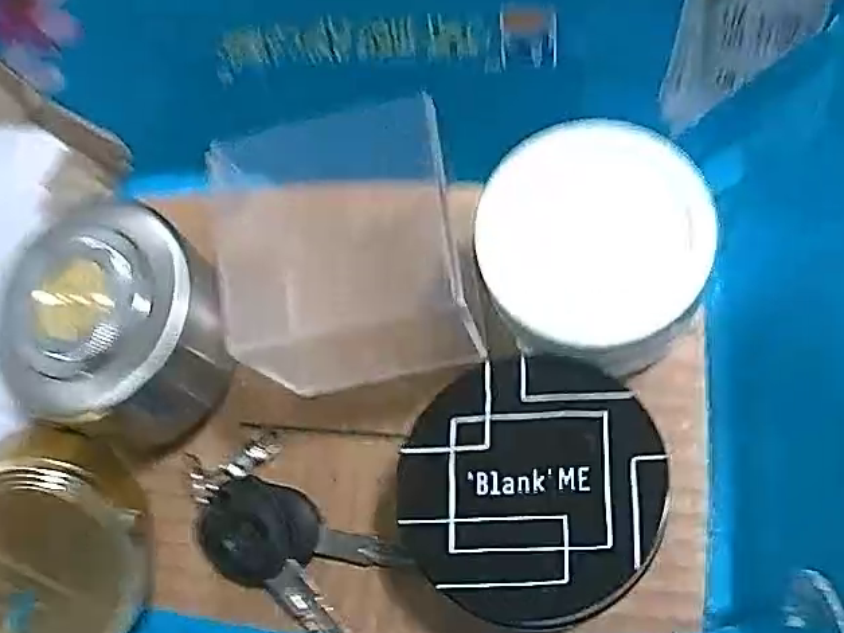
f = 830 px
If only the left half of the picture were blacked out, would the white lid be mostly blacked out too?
no
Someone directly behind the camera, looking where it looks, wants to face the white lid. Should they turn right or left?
right
